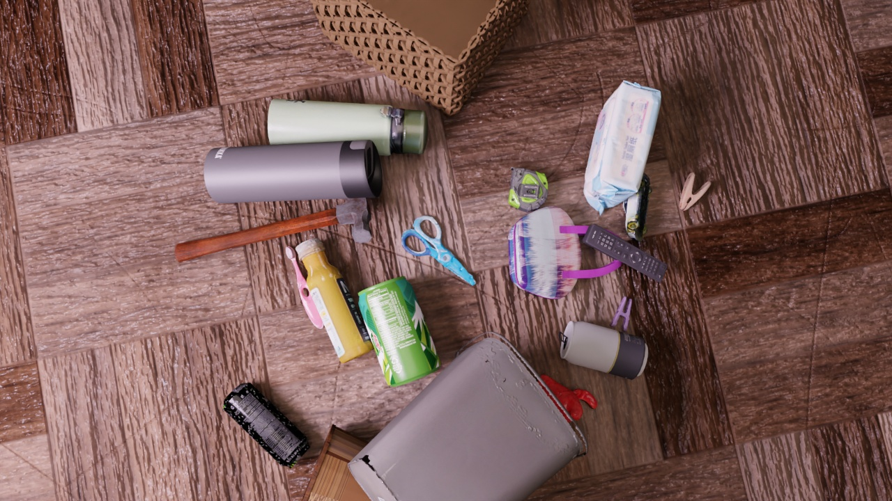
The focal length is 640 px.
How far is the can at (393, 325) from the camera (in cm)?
92.7
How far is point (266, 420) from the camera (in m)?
0.899
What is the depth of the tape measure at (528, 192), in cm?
97.2
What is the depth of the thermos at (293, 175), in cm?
92.6
